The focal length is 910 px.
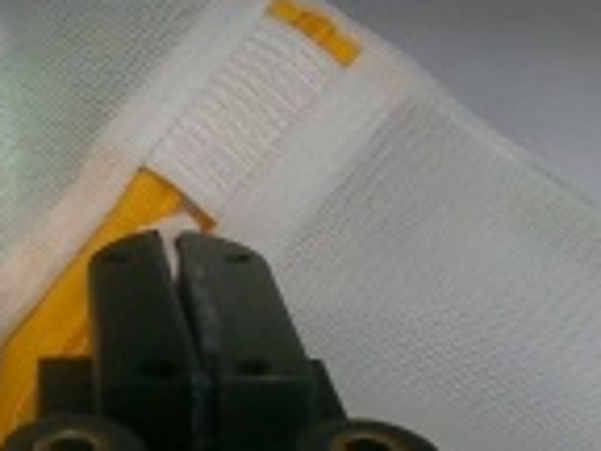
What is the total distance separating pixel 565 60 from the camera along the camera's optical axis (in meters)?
0.171

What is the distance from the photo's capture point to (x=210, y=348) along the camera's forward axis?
7.5cm

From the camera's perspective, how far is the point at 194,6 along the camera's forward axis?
0.138 meters

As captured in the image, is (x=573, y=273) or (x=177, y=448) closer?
(x=177, y=448)

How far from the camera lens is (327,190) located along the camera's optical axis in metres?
0.121

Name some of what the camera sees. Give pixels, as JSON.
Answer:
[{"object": "orange zip", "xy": [47, 344]}]

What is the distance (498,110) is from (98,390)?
0.103 m

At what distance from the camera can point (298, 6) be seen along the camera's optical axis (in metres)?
0.138

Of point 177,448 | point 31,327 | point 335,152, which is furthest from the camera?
point 335,152

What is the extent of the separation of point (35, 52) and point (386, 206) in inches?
2.05

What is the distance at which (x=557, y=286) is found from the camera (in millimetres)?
117

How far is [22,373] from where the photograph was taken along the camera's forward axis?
9.7 centimetres

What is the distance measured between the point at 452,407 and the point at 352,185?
0.031m

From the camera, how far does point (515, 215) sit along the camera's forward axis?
0.408 ft

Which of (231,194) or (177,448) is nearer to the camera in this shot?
(177,448)

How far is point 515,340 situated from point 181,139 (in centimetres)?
4.8

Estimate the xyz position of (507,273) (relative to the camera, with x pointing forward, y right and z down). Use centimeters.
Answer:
(11.8, 2.4, 0.6)

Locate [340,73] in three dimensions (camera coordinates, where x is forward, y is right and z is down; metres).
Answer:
(0.131, 0.005, -0.021)
